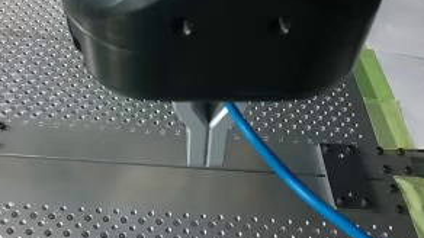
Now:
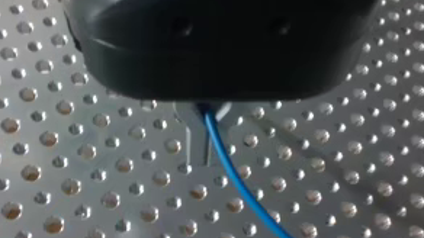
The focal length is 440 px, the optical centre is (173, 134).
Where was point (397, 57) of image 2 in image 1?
out of view
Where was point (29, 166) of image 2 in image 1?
out of view
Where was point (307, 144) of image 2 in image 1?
out of view
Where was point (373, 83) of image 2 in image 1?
out of view
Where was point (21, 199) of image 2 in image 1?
out of view
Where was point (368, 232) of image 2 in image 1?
out of view
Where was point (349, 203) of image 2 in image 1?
out of view
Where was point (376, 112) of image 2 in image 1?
out of view
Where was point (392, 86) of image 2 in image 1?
out of view
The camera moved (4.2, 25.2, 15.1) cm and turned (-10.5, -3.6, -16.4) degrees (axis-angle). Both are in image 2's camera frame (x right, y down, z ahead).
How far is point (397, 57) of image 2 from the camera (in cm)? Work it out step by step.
Match in image 1: out of view, so can't triangulate
Estimated depth: about 29.6 cm
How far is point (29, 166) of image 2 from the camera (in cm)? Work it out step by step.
Match in image 1: out of view, so can't triangulate
Estimated depth: about 21.5 cm
